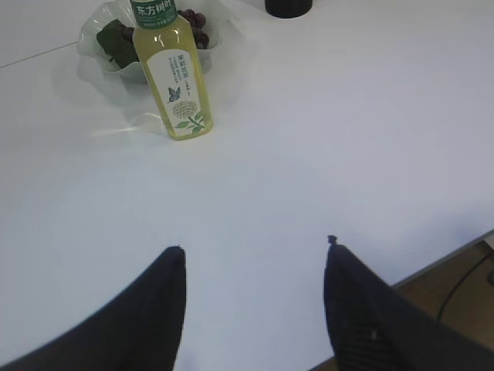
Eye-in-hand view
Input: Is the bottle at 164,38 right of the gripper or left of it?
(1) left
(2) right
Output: (1)
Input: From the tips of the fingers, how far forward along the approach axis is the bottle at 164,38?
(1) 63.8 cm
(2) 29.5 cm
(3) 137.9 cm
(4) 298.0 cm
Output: (2)
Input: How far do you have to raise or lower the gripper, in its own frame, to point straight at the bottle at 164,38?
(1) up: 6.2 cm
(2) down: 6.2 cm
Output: (1)
